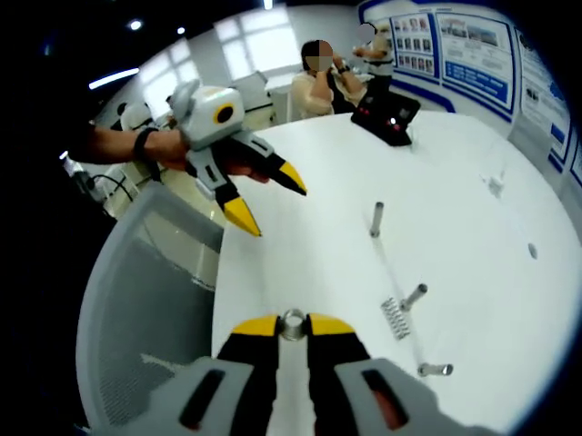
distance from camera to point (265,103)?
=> Around 366.0 cm.
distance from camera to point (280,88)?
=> Around 155.7 cm.
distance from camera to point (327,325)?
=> Around 8.5 cm.
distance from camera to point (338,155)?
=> Around 41.4 cm.
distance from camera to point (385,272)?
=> Around 22.0 cm.
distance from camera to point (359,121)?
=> Around 50.3 cm.
